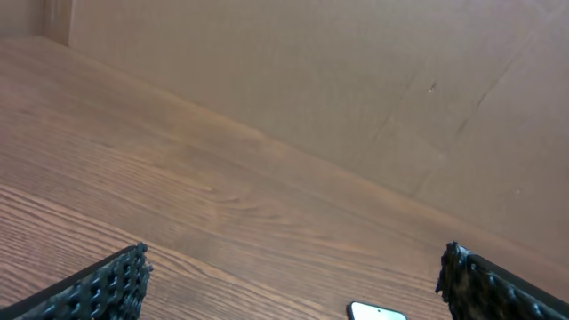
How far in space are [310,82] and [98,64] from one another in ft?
1.447

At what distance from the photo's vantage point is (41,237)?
252 mm

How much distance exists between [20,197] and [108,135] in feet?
0.499

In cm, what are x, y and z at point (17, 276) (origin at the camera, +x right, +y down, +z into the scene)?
(-20.6, 8.9, 22.0)

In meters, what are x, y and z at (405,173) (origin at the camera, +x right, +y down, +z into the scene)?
(0.268, 0.029, 0.643)

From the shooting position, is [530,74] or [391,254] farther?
[530,74]

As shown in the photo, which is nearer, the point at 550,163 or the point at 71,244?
the point at 71,244

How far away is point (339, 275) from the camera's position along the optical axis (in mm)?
360

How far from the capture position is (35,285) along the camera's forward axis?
22.0 cm

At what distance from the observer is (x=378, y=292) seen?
36.1 cm

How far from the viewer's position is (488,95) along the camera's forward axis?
55.8 cm

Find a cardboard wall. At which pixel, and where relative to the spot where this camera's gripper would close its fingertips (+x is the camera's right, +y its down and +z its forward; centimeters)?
(356,98), offset (14.6, -16.1, 49.3)

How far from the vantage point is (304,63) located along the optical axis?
572mm

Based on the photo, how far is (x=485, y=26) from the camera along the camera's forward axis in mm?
512

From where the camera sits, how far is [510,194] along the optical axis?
63.5 centimetres

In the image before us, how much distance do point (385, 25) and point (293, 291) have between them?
0.480 m

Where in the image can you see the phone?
(378, 312)

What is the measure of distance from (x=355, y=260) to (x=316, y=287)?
92 millimetres

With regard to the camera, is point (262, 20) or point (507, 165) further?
point (507, 165)
